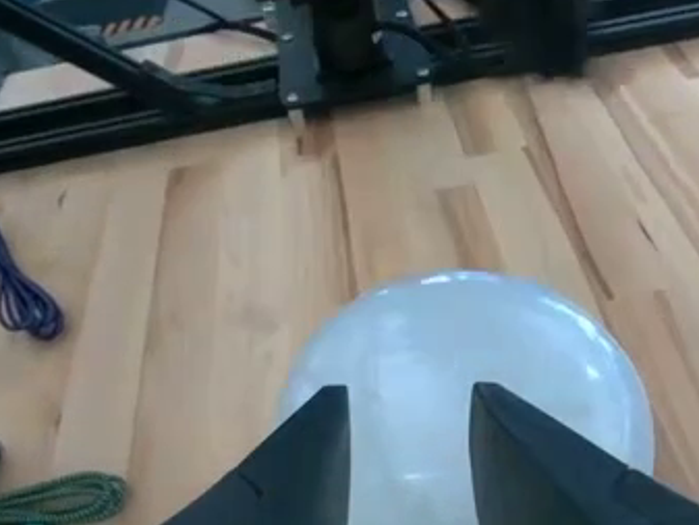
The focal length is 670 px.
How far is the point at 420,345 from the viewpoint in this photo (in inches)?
6.92

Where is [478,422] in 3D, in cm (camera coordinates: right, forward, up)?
(1.9, 9.7, -2.3)

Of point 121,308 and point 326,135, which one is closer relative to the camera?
point 121,308

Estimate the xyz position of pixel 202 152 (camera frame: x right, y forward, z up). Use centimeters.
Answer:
(-12.1, 55.9, 9.0)

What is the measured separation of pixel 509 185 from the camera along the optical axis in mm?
471

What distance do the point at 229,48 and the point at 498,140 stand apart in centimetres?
30.8

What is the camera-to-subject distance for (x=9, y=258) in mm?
487

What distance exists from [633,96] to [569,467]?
1.666 feet

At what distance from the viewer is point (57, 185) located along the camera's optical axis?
55.8 cm

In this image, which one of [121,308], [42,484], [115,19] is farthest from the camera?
[115,19]

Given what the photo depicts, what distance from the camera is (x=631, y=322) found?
0.374m

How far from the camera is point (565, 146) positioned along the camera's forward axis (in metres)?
0.491

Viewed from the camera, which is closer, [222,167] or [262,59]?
[222,167]

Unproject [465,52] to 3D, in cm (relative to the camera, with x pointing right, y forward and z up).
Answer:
(9.7, 57.1, 17.4)

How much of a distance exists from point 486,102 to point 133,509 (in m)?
0.394

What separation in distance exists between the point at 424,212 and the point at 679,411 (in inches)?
8.09

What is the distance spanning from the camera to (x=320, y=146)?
21.17 inches

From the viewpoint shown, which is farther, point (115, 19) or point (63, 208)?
point (115, 19)

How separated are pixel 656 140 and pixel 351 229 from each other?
226 millimetres

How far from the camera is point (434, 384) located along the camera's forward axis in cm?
16.5

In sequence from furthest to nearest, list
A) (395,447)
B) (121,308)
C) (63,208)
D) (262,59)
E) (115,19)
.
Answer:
(115,19), (262,59), (63,208), (121,308), (395,447)

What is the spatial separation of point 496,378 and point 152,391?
0.911 feet

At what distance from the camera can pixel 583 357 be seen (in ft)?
0.550
